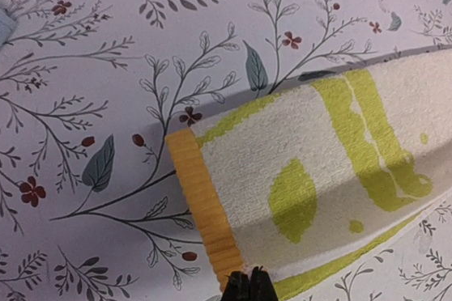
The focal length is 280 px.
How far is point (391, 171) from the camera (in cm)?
17.2
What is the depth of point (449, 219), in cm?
18.9
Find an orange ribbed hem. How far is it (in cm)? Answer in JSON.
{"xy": [204, 203], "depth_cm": 13.3}
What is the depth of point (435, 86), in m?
0.19
